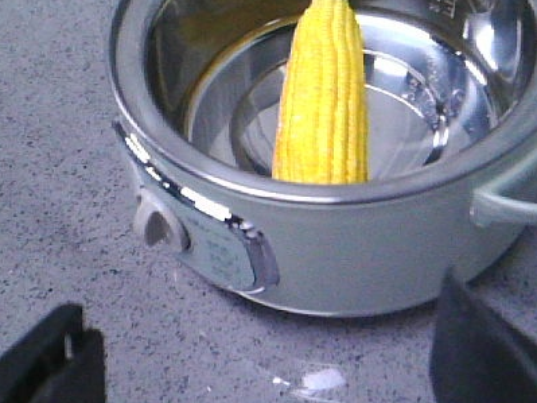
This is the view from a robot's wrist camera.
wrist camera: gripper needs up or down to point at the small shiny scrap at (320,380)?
down
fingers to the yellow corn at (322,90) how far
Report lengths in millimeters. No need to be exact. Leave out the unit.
261
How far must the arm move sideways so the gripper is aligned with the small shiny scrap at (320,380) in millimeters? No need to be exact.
34 to the right
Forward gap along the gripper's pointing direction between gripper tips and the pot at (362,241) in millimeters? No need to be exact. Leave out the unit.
165
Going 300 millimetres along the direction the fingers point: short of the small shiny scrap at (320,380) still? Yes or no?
no
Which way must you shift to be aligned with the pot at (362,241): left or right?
right
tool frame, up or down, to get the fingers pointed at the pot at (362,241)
down
